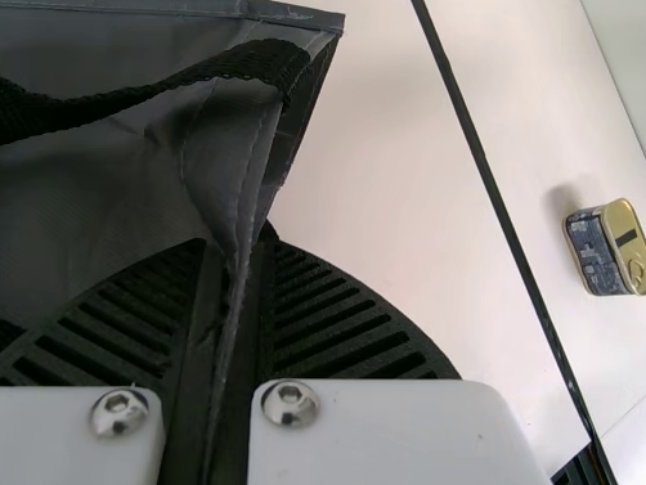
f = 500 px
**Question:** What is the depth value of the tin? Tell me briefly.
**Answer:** Estimated at 0.505 meters.

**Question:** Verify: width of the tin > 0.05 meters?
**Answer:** Yes.

